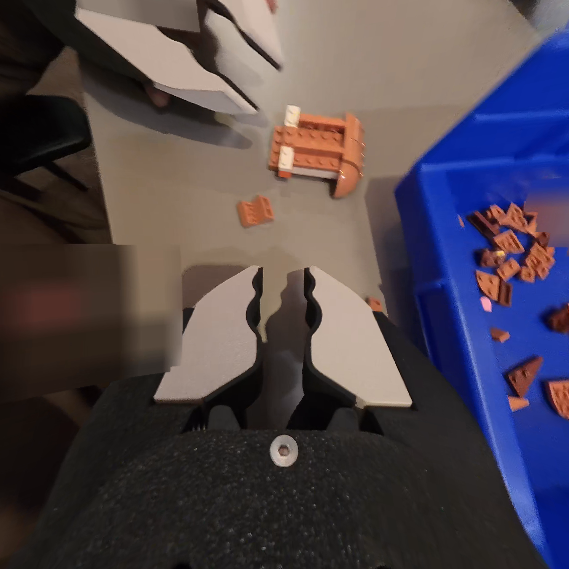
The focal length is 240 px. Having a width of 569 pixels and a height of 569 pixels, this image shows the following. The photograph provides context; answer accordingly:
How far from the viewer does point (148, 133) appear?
17.4 centimetres

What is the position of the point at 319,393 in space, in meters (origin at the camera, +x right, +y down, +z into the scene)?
(0.010, 0.033, 0.072)

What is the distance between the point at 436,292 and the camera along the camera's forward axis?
0.122 meters

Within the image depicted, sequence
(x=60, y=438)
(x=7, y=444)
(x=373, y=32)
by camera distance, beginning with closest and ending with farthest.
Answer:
1. (x=7, y=444)
2. (x=60, y=438)
3. (x=373, y=32)

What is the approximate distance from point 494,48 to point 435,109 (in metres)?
0.088

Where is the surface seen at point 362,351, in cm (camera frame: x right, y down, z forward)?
(2.6, 2.2, 7.8)

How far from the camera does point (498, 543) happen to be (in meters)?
0.040

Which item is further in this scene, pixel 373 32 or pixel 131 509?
pixel 373 32

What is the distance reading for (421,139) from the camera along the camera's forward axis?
187mm

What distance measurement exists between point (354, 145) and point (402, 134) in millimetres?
60

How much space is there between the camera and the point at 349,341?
81mm

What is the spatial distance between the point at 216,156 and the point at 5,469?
22.0 cm

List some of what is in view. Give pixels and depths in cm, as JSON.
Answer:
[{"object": "blue plastic bin", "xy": [446, 246], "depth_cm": 11.7}]

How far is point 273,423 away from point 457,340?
0.366ft

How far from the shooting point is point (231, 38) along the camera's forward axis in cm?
19.2

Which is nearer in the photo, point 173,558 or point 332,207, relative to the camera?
point 173,558

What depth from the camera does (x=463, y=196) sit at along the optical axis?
15.4 cm

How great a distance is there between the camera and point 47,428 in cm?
14.7
